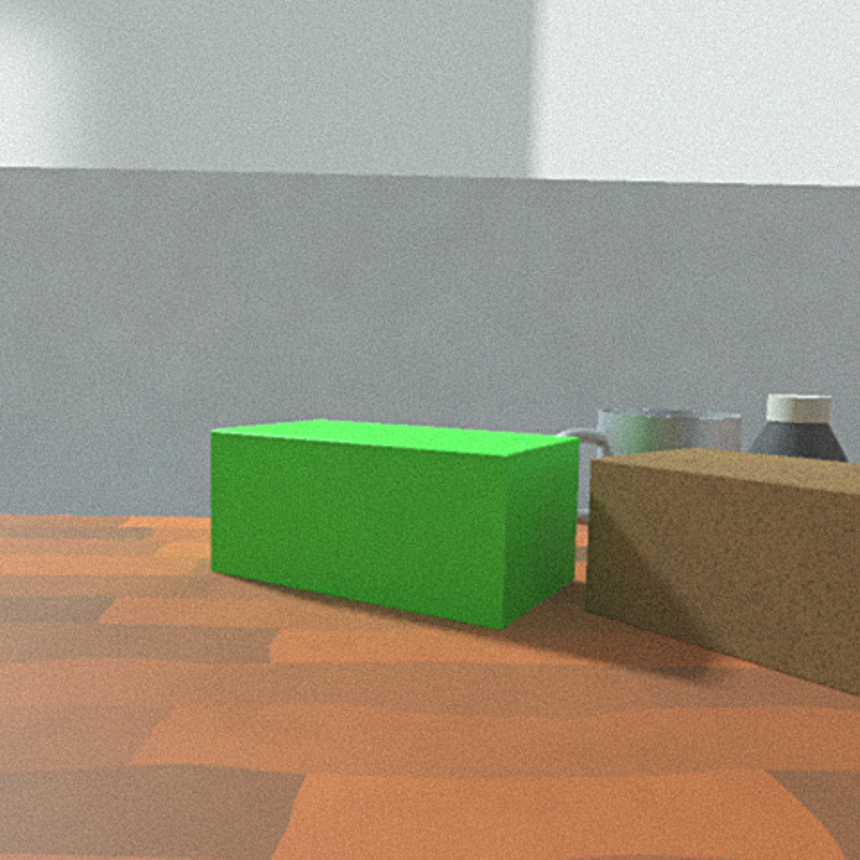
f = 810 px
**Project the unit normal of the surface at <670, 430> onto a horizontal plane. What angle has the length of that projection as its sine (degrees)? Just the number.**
90

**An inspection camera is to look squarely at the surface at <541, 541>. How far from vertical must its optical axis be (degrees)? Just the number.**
90

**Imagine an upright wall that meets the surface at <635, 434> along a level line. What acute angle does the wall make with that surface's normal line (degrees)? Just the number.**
89

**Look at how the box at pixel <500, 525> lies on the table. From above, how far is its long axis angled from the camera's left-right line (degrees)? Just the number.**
28

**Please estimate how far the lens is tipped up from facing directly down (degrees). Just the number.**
85

